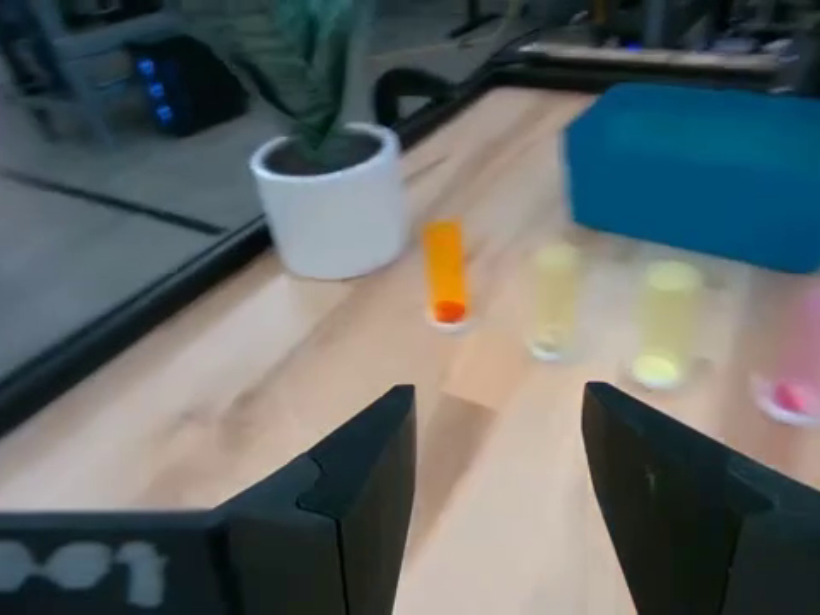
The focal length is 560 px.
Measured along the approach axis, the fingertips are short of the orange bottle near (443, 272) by 20.9 cm.
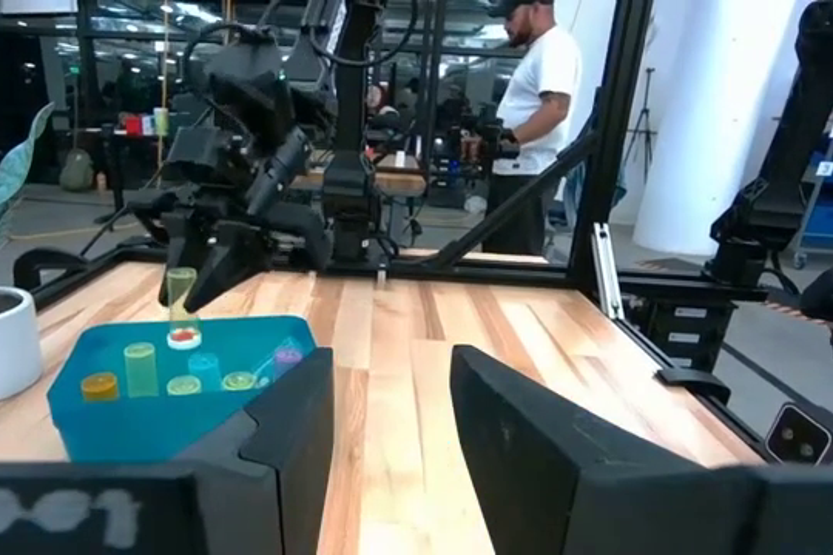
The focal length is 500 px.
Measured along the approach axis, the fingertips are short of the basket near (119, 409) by 18.4 cm.
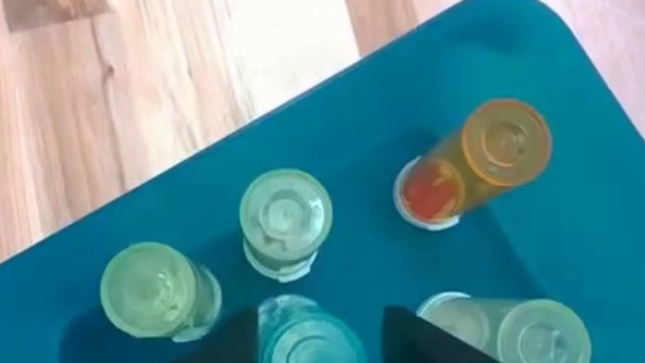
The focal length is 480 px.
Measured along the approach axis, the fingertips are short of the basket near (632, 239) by 3.2 cm.
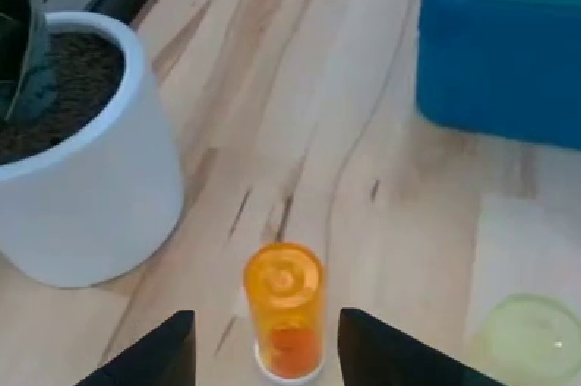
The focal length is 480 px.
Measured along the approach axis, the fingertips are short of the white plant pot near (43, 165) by 5.5 cm.
